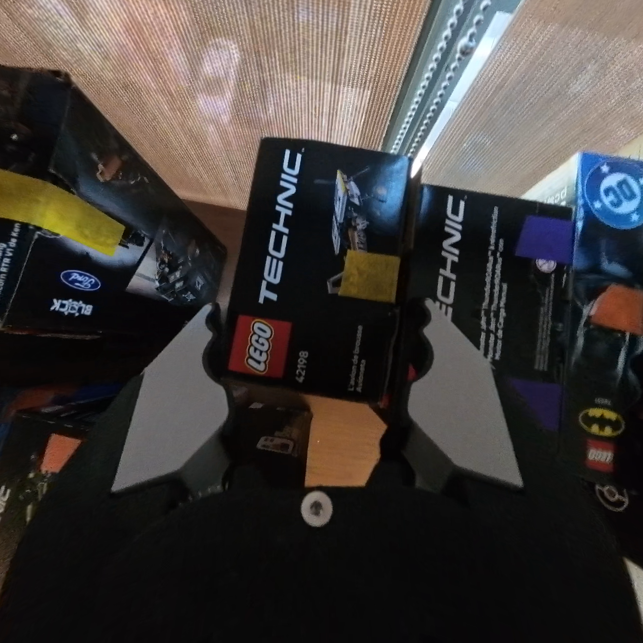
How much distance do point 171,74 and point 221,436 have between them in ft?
0.98

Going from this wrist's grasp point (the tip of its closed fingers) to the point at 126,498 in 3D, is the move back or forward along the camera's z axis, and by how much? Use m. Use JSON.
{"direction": "back", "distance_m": 0.097}

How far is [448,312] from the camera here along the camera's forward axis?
14.7 centimetres

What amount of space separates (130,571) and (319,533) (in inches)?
1.20

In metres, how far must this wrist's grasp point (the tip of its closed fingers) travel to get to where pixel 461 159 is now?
0.24

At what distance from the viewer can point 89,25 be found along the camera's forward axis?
0.20 meters

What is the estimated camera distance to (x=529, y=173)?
27.2cm

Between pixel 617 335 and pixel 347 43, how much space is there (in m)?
0.24

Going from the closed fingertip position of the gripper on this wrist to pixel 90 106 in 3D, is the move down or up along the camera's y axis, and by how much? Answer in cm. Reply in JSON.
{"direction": "up", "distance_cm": 11.4}

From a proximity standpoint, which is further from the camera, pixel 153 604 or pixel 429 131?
pixel 429 131

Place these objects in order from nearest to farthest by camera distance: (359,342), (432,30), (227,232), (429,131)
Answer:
(359,342) → (432,30) → (429,131) → (227,232)

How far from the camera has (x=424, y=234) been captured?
0.15m

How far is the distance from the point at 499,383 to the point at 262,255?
119 millimetres

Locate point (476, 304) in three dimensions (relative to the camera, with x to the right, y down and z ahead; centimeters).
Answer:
(8.5, -0.9, 14.7)

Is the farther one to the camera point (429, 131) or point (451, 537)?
point (429, 131)

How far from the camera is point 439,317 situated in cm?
11.4

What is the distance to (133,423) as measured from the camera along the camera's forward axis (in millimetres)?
70

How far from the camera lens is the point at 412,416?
0.07 meters

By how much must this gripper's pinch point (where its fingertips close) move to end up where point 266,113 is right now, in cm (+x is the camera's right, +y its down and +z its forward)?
(-4.8, -17.6, 9.2)

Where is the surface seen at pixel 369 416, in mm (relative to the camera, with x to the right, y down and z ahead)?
(70, 140, 398)

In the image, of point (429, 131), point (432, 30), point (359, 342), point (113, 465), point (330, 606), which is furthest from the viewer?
point (429, 131)

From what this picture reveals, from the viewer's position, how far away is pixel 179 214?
0.28 meters

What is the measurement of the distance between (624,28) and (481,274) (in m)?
0.17

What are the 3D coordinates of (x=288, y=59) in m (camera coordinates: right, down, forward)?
(-0.024, -0.189, 0.195)

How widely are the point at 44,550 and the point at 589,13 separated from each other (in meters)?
0.32

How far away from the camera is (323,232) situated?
0.476ft

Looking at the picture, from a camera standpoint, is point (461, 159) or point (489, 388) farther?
point (461, 159)
